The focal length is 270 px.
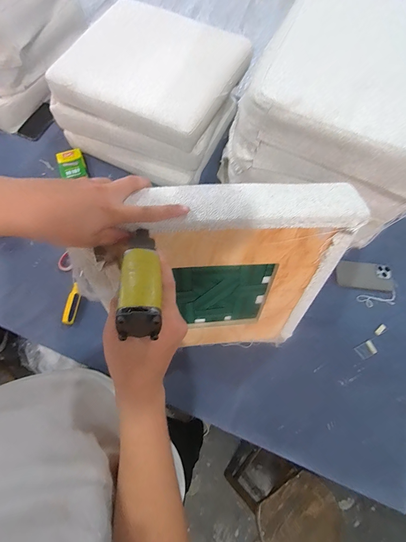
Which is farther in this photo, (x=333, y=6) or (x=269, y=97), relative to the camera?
(x=333, y=6)

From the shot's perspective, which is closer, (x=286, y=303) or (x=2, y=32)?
(x=286, y=303)

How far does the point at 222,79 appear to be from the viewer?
2.441 ft

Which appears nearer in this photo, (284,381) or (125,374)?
(125,374)

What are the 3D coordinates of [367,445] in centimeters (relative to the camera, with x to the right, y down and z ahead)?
(39.4, 41.7, 64.5)

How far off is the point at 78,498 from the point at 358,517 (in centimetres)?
166.0

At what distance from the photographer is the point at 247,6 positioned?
5.223 feet

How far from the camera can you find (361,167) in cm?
54.1

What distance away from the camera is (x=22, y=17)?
33.34 inches

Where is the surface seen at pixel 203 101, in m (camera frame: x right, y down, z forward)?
(0.002, -0.438, 0.700)

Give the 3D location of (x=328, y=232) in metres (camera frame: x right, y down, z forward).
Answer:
(0.178, -0.054, 0.382)

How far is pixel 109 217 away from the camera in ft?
1.04

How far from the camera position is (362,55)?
0.54 meters

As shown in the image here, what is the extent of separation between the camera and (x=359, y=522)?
4.258ft

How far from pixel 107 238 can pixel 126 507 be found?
306mm

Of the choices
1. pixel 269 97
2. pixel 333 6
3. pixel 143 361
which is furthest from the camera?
pixel 333 6

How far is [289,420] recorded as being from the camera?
2.200 ft

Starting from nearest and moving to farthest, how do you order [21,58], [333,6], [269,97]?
1. [269,97]
2. [333,6]
3. [21,58]

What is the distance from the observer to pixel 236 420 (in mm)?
678

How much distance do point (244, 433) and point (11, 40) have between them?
132.5 cm

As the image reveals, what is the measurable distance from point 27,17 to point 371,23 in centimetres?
101.0

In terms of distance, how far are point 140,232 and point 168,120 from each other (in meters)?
0.46

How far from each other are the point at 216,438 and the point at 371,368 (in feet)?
3.16
